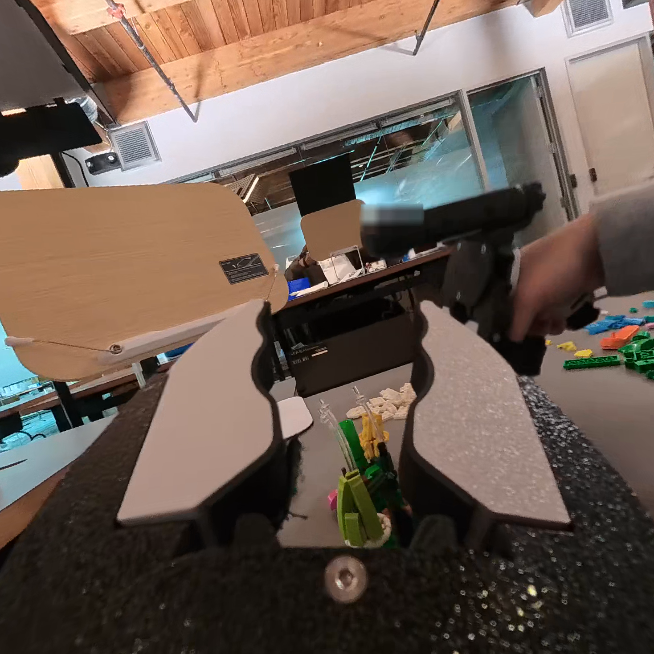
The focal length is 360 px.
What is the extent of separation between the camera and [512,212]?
9.44 inches

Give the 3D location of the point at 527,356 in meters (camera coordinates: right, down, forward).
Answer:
(0.149, 0.022, 0.258)

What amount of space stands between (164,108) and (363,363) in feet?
13.624

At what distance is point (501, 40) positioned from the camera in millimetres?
3801

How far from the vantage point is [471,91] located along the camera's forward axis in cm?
385.2

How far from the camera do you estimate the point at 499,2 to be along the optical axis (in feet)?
12.108

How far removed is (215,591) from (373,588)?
21 mm

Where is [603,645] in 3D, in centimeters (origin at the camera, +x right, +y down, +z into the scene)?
(3.4, 3.9, 4.2)

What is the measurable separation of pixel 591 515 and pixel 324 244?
1.810m

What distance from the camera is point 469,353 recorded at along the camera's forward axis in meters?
0.097

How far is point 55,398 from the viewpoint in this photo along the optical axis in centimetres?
186.3

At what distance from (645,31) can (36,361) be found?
6.074 meters

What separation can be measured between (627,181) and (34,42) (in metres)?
5.411

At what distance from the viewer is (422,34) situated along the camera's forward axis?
135.56 inches

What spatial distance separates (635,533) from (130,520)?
3.29 inches

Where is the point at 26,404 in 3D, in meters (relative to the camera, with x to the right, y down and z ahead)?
(-1.494, 0.390, 1.867)

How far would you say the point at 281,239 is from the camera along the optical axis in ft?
13.292

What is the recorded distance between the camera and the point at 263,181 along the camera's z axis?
13.284 feet
